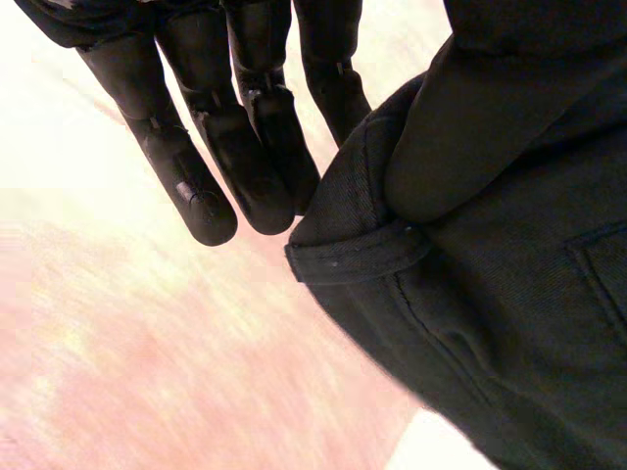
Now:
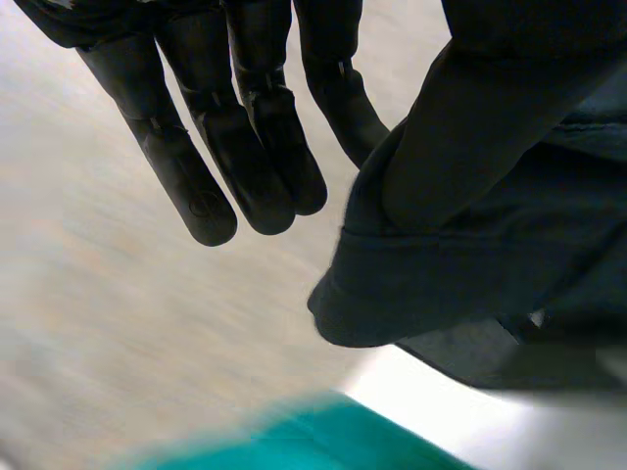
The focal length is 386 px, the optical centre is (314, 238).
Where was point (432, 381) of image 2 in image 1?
[466, 450]
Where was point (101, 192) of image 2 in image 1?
[110, 291]
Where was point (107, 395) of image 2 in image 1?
out of view
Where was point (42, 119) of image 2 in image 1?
[49, 227]
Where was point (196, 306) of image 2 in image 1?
[214, 397]
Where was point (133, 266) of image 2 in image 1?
[147, 363]
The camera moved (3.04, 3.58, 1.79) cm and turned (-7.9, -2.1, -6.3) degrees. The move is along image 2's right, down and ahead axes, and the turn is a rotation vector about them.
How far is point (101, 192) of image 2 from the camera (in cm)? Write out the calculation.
Same point in image 1: (110, 291)
Lens distortion: small
With the camera's turn undone = (110, 291) rotated by (7.9, 2.1, 6.3) degrees = (127, 216)
Disparity in x = 127 − 101 = 26 px
Pixels from centre = 127 − 314 = -187 px
Depth = (focal length × move right − pixels from centre × move ahead) / disparity = (386 × 3.04 − (-187) × 1.79) / 26 = (1173.44 − (-334.73)) / 26 = 1508.17 / 26 = 58.0 cm
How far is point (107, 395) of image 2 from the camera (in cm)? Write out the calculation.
Same point in image 1: out of view, so can't triangulate
Depth ≈ 55.1 cm
